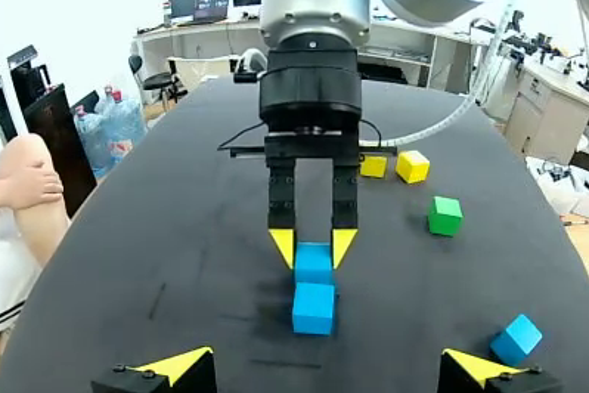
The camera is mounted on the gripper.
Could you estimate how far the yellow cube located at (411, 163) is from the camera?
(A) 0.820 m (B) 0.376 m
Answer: B
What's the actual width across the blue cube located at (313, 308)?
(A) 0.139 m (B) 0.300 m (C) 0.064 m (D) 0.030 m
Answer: D
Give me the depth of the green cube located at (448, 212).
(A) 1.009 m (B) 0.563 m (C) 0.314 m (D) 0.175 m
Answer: C
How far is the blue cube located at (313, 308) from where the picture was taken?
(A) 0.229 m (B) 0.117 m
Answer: A
